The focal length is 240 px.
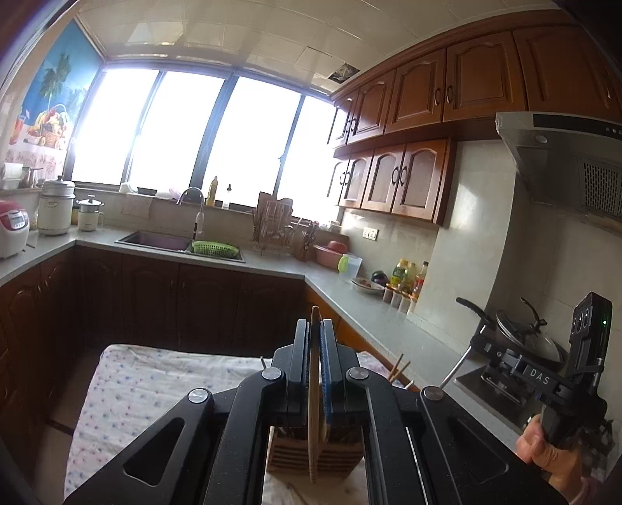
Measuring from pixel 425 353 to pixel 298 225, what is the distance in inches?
57.04

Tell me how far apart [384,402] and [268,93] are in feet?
8.052

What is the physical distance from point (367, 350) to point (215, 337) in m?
1.011

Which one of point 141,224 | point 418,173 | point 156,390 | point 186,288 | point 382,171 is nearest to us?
point 156,390

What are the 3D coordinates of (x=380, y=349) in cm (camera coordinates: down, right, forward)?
(28.9, 22.7, 77.2)

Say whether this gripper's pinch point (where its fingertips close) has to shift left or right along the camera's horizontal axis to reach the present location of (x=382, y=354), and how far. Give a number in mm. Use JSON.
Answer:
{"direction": "right", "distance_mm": 233}

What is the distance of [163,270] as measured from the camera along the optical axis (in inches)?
45.98

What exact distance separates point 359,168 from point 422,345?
135.5 centimetres

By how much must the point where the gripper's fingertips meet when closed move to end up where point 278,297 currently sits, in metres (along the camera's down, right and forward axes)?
(0.161, -0.226, 1.351)

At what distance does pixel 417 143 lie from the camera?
1.116m

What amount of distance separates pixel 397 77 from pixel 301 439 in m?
1.725

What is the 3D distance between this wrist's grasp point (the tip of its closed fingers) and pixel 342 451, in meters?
0.292

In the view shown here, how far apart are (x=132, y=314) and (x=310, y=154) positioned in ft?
6.667

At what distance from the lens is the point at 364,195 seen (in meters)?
1.574

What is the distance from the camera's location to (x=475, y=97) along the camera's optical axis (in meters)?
0.638

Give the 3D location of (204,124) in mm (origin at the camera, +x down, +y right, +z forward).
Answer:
(-1263, -979, 1704)

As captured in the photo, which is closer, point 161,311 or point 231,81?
point 161,311

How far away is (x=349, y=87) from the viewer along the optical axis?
157.7 centimetres

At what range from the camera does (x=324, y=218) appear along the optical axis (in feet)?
7.813

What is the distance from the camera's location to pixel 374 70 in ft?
4.075

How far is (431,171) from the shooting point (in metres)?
1.043

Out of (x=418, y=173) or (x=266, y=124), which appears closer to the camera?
(x=418, y=173)

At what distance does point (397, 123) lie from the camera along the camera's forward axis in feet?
3.613

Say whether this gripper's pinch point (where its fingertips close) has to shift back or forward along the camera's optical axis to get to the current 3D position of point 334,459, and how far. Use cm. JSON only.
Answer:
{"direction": "forward", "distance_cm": 15.4}

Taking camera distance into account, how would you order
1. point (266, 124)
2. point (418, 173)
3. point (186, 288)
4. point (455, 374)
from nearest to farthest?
point (455, 374)
point (418, 173)
point (186, 288)
point (266, 124)

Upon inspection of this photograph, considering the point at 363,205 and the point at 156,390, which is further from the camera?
the point at 363,205

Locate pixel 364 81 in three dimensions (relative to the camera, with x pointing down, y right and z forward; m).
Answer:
(-1.408, 0.385, 1.404)
